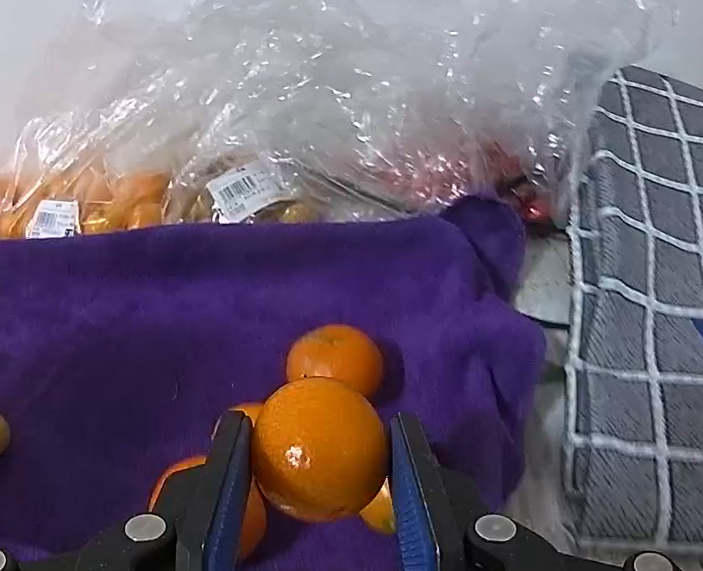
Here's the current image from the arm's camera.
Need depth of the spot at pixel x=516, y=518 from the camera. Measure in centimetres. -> Roughly 18.8 cm.
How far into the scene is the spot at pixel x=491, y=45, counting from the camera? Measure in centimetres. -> About 25.8 cm from the camera.
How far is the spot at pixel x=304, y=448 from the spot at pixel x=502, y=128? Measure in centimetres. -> It comes to 24.0 cm.
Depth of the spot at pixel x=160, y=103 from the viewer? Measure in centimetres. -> Maybe 37.5 cm.
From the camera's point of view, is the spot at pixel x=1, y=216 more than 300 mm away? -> Yes.
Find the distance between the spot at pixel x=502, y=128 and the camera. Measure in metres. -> The depth is 0.288 m.
